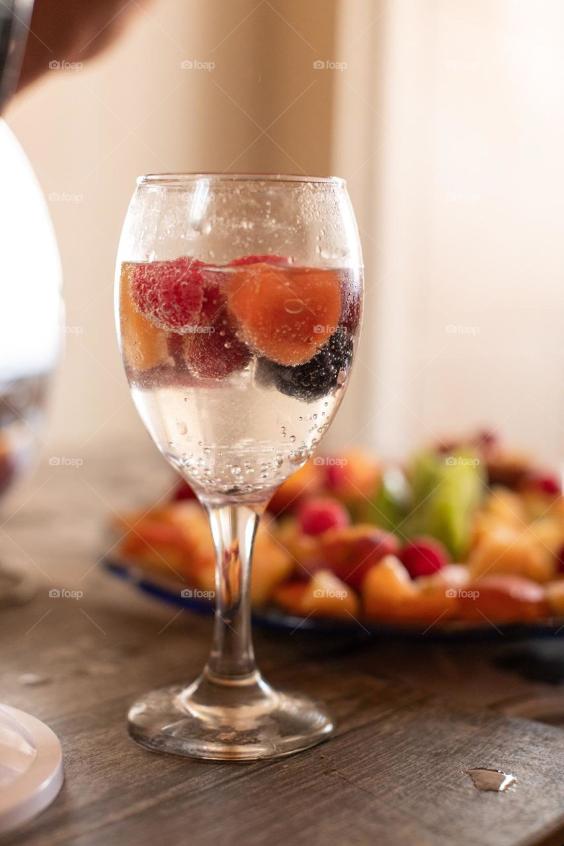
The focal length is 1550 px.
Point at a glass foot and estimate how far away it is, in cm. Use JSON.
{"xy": [228, 721], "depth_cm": 48.7}
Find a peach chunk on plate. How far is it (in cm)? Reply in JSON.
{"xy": [402, 597], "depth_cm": 57.2}
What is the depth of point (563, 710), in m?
0.515
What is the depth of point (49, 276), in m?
0.615
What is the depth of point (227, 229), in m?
0.463
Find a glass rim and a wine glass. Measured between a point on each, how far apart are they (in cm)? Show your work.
Glass rim: at (235, 178), depth: about 46.1 cm
Wine glass: at (235, 402), depth: about 46.4 cm
Difference in the image plane: about 6.7 cm
Depth difference = 46.4 - 46.1 = 0.3 cm
Total distance = sqrt(difference in the image plane^2 + depth difference^2) = sqrt(6.7^2 + 0.3^2) = 6.7 cm
